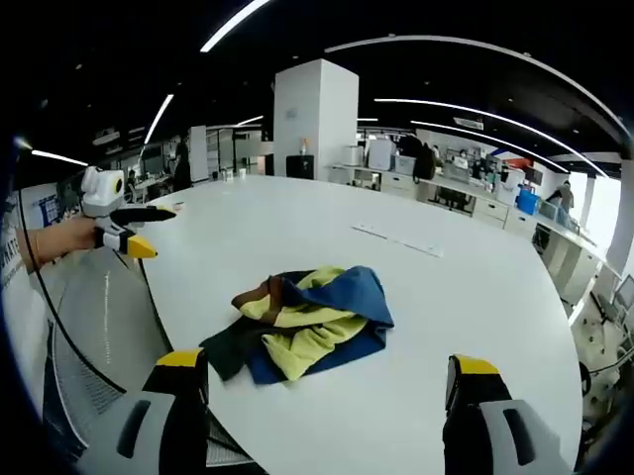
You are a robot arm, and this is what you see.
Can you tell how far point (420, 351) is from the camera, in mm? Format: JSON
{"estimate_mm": 256}

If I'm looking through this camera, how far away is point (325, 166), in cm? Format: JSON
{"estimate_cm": 284.6}

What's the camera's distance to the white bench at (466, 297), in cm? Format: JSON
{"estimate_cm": 35.8}

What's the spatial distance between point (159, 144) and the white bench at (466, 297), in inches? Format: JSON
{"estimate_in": 276.3}

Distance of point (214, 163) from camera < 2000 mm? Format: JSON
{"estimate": false}

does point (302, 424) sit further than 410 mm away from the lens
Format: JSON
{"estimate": false}

